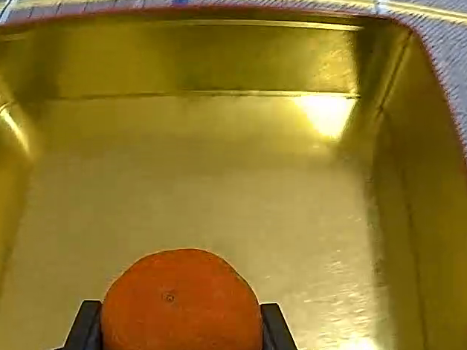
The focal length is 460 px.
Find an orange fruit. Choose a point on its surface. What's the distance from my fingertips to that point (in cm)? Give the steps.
Where the fingertips would meet: at (176, 315), depth ~ 13.1 cm
Orange fruit: at (182, 325), depth ~ 9.7 cm
Ahead = object depth - fingertip depth = 9.7 - 13.1 = -3.4 cm
Right of the fingertips ~ 0.1 cm
Down from the fingertips ~ -0.7 cm
Total distance = sqrt(ahead**2 + right**2 + down**2) = sqrt((-3.4)**2 + 0.1**2 + (-0.7)**2) = 3.5 cm
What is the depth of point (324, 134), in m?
0.175
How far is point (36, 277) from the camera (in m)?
0.159
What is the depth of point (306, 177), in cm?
16.7
